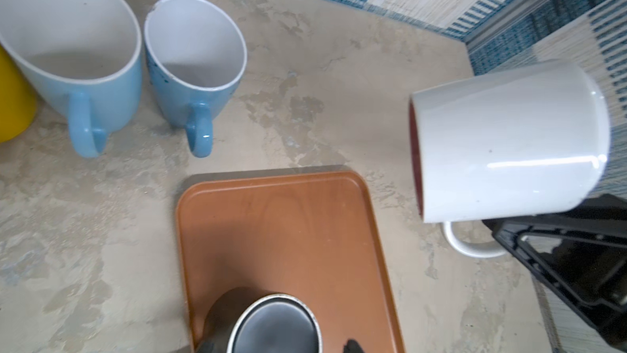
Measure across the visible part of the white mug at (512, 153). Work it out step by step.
True size ≈ 7.8 cm
Edge pixels: (495, 73), (525, 214)
Size in the image = √((525 - 495)² + (214 - 73)²) = 144 px
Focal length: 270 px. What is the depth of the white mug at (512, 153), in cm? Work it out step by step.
Depth = focal length × true size / size in the image = 270 × 7.8 / 144 = 14.6 cm
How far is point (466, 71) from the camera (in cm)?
63.0
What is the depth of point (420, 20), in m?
0.593
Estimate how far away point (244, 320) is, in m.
0.199
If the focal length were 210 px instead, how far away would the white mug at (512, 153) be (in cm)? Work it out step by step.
Depth = focal length × true size / size in the image = 210 × 7.8 / 144 = 11.4 cm
